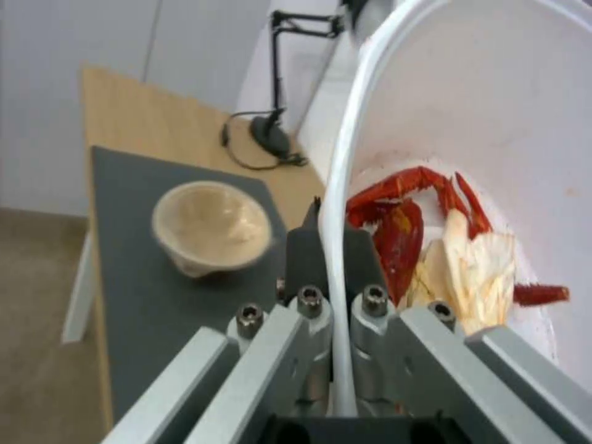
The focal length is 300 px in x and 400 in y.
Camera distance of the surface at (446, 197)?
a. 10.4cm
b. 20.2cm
b. 20.2cm

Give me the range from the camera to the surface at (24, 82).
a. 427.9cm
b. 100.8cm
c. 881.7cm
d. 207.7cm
b. 100.8cm

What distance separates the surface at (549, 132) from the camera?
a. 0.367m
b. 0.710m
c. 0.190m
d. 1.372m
c. 0.190m

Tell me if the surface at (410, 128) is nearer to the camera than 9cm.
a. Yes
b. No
b. No

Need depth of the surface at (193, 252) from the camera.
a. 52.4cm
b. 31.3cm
a. 52.4cm

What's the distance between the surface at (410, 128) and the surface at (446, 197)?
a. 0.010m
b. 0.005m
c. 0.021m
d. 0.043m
d. 0.043m

